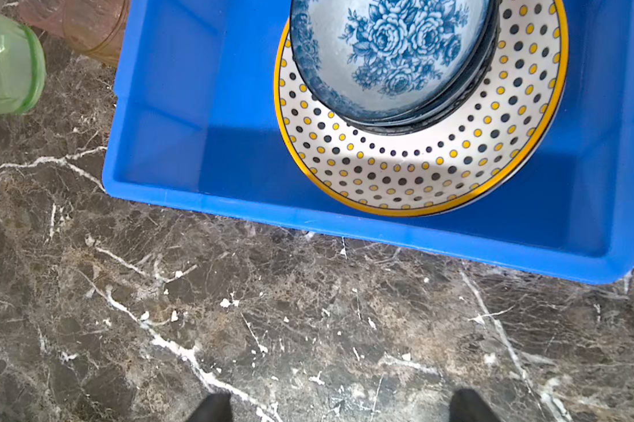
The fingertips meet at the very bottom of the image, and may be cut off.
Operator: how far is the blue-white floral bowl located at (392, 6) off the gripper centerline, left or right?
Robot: 3.6 cm to the right.
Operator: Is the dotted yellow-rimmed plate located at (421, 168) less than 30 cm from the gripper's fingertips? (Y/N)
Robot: Y.
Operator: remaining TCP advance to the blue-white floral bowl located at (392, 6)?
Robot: 21.4 cm.
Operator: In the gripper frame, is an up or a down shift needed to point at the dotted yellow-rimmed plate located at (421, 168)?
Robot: Down.
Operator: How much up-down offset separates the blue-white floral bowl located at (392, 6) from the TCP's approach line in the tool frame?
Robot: 7.6 cm up.
